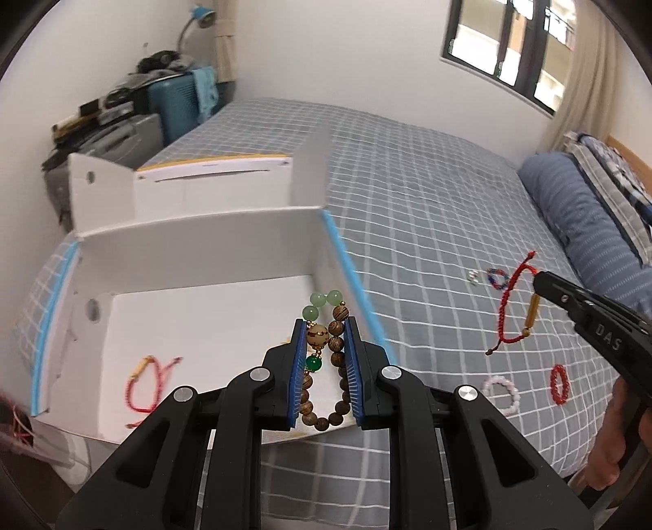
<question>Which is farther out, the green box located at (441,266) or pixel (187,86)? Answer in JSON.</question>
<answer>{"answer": null}</answer>
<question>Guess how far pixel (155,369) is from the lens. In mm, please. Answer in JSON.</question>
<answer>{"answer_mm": 237}</answer>
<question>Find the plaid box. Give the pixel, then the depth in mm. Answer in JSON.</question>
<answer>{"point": null, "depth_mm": null}</answer>
